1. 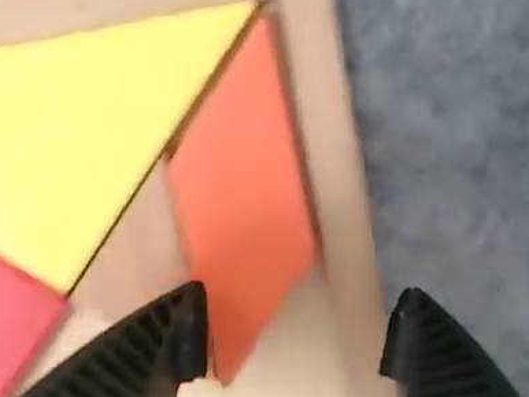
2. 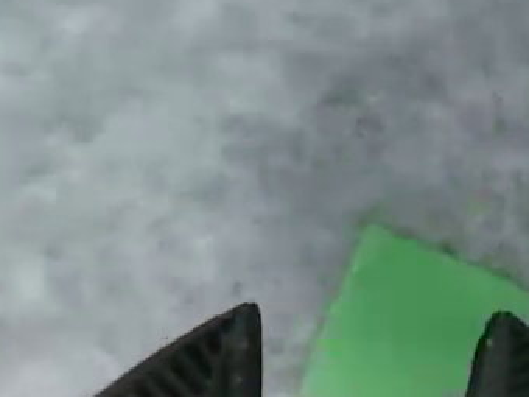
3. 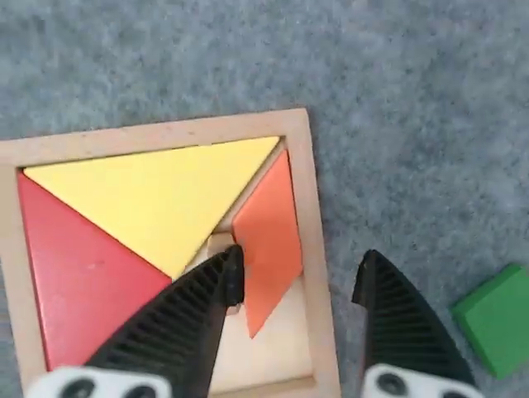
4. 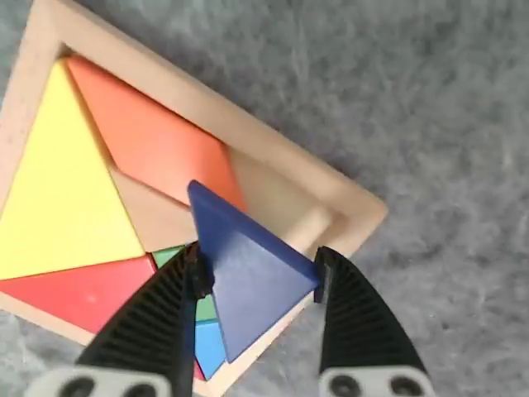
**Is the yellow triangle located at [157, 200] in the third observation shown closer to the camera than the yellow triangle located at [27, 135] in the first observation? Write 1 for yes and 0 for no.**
0

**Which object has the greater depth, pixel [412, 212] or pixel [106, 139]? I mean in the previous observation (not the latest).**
pixel [412, 212]

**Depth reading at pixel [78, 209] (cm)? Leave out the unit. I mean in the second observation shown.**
14.4

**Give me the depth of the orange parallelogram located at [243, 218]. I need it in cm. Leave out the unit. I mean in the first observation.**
12.4

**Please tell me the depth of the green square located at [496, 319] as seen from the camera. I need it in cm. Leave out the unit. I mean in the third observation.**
16.1

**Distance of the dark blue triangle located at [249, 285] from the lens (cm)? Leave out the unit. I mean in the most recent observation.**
11.6

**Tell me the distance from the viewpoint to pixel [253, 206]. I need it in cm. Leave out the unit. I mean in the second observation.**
14.1

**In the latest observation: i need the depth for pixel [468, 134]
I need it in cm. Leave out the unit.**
12.3

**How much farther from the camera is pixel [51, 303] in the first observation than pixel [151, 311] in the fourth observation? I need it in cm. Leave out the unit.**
2.9

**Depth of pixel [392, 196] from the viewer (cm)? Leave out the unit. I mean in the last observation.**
13.4

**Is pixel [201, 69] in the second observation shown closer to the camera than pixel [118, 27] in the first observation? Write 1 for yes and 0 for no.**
0

